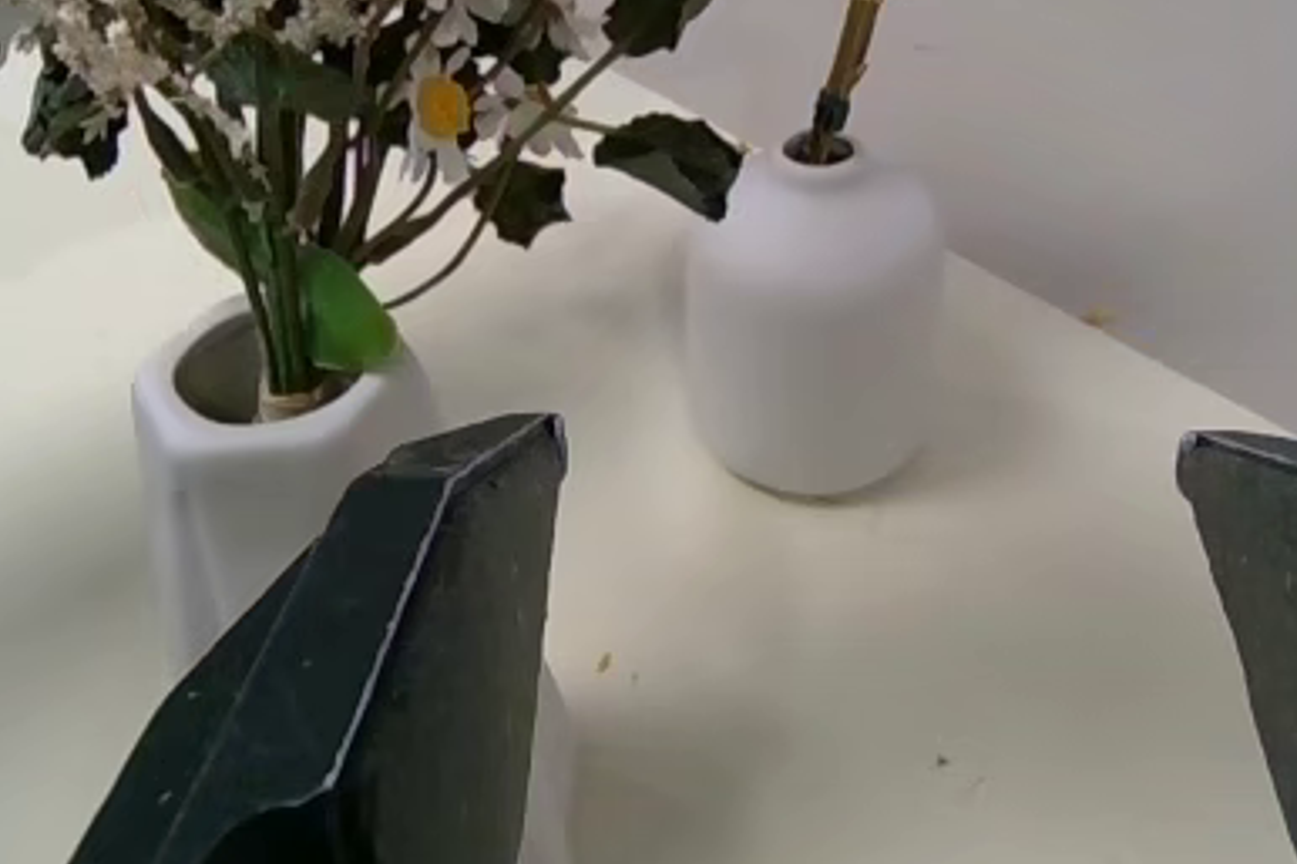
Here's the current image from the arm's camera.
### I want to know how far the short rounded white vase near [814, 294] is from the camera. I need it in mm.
Its depth is about 339 mm.

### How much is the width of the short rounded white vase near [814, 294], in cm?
Just about 7 cm.

